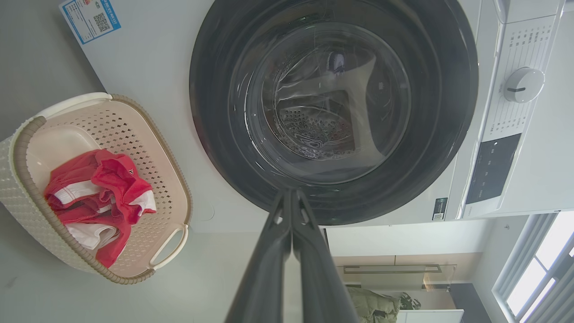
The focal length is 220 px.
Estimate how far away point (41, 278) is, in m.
0.312
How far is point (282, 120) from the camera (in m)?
0.447
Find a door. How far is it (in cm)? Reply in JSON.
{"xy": [215, 134], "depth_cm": 39.6}
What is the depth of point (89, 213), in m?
0.318
